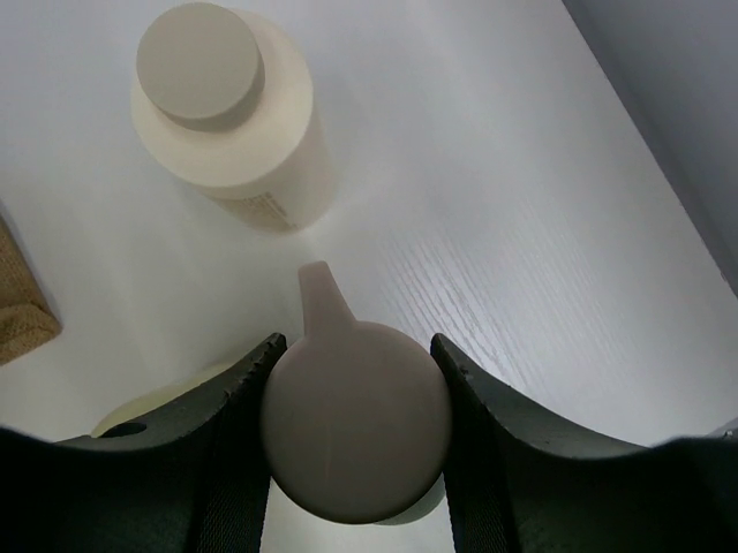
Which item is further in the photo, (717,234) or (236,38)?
(717,234)

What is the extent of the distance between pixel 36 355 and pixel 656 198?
42.0cm

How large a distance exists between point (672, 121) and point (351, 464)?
340mm

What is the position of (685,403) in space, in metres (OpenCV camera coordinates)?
(0.209, 0.082, 0.295)

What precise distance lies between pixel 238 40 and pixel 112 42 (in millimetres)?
215

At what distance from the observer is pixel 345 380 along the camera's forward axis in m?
0.100

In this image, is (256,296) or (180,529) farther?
(256,296)

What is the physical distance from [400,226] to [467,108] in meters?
0.091

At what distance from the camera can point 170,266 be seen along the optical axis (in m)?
0.291

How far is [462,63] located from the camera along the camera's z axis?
30.2 centimetres

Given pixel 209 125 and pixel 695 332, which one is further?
pixel 695 332

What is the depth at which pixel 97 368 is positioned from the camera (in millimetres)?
286

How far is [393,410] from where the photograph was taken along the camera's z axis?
9.7 centimetres

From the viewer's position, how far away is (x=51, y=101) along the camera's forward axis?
0.962 feet

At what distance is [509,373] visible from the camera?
294 millimetres

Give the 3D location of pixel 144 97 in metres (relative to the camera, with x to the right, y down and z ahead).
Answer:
(-0.080, -0.065, 0.159)

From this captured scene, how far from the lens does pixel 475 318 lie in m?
0.295
